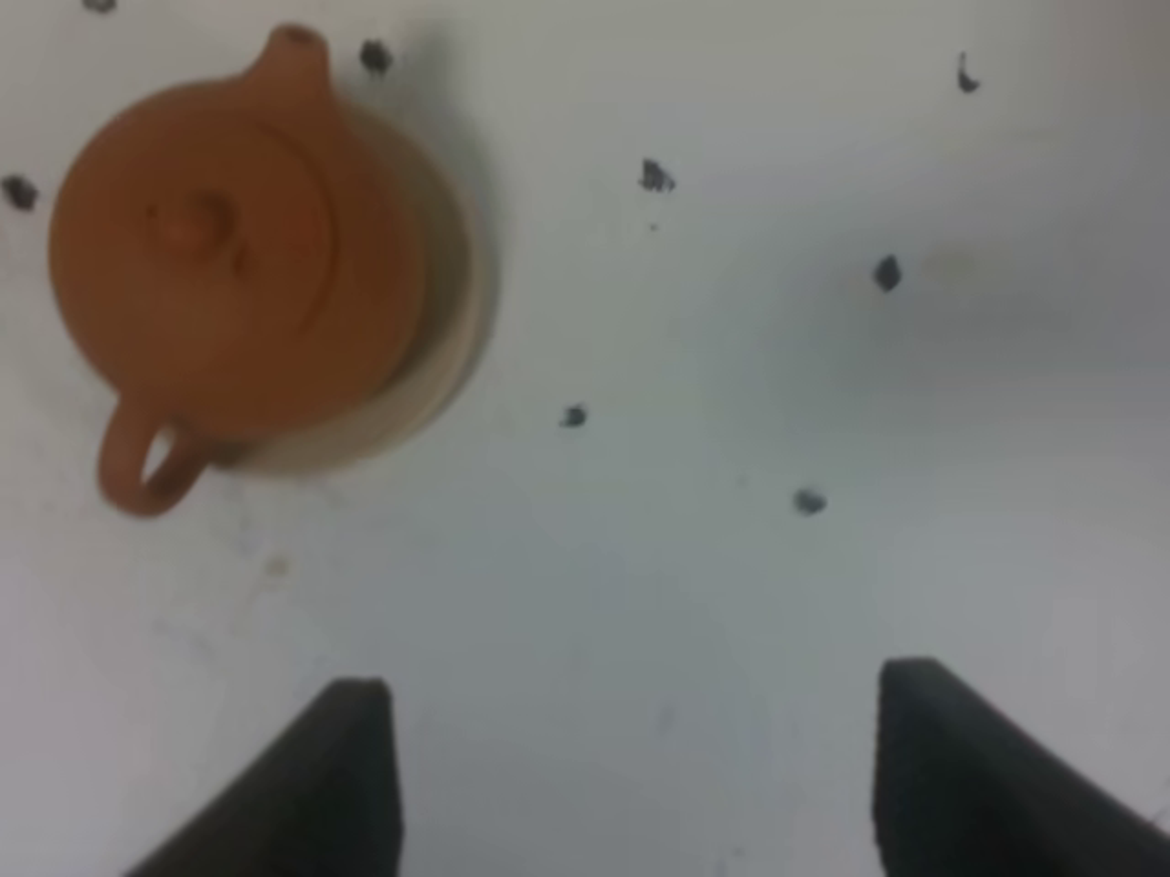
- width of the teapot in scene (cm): 8.4
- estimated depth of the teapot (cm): 24.3
